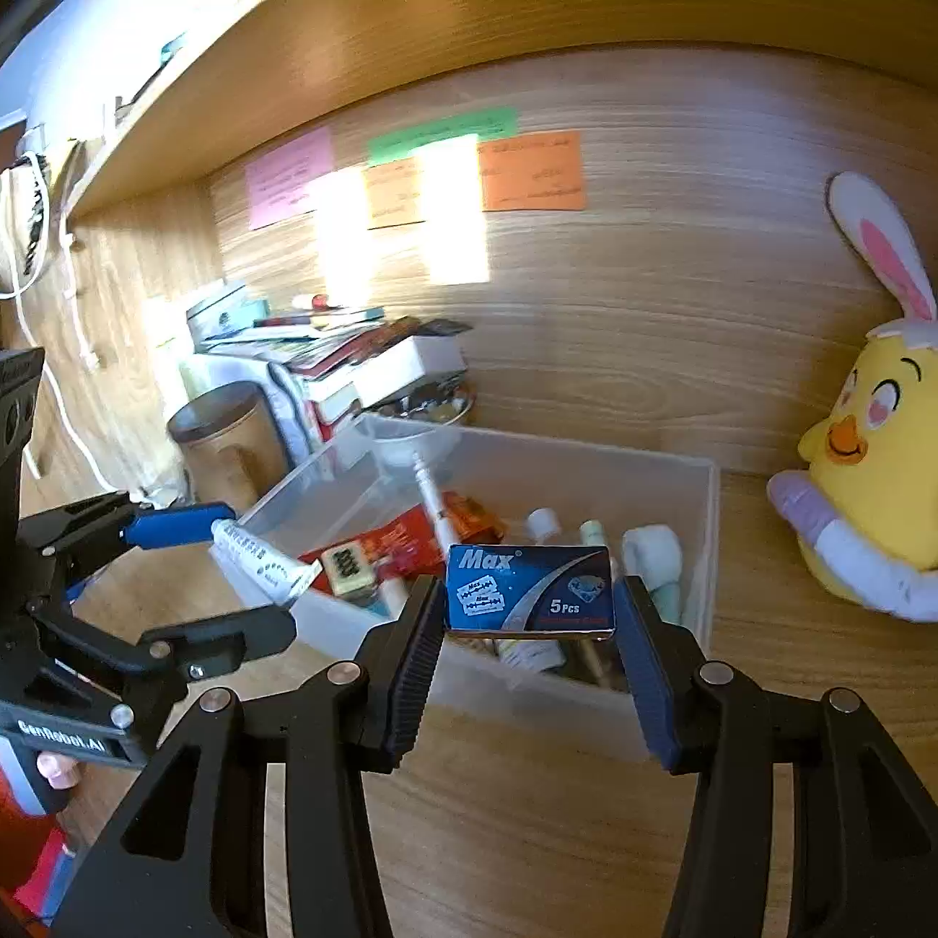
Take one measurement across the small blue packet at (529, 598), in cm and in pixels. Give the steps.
Physical size ~ 2.6 cm
Edge pixels: (529, 546), (529, 638)
Apparent size = 638 - 546 = 92 px
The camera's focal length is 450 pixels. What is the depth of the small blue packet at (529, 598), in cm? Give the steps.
Depth = focal length * physical size / apparent size = 450 * 2.6 / 92 = 12.7 cm
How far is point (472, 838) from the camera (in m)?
0.151
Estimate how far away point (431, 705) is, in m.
0.212
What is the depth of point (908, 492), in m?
0.161
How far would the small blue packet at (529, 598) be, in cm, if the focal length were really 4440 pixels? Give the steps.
Depth = focal length * physical size / apparent size = 4440 * 2.6 / 92 = 125.5 cm
